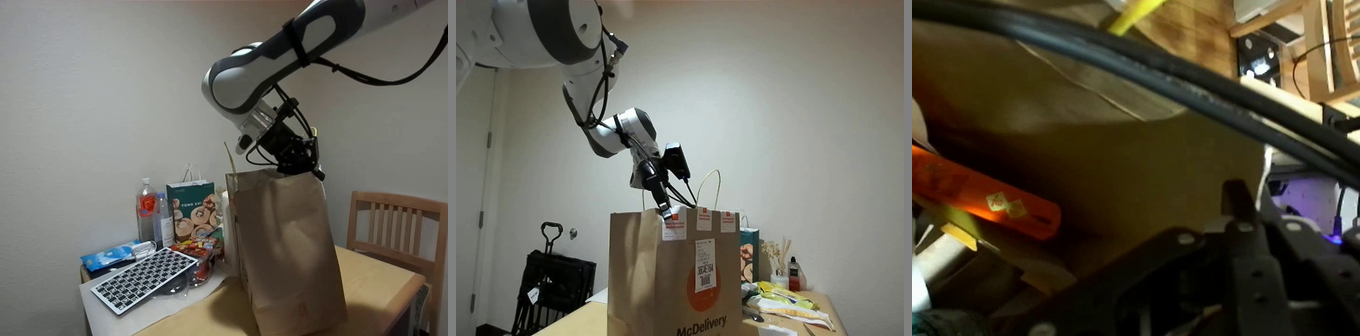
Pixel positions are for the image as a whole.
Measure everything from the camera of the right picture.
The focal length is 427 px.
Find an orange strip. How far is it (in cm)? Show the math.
Location: (953, 176)
Edges: (915, 194), (931, 153)
Size in the image = sqrt((931 - 915)^2 + (194 - 153)^2) = 44 px
Real size: about 2.4 cm
Distance from the camera = focal length * real size / size in the image = 427 * 2.4 / 44 = 23.3 cm
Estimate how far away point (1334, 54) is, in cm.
158.3
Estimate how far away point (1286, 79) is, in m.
2.091
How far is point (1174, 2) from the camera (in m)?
1.760
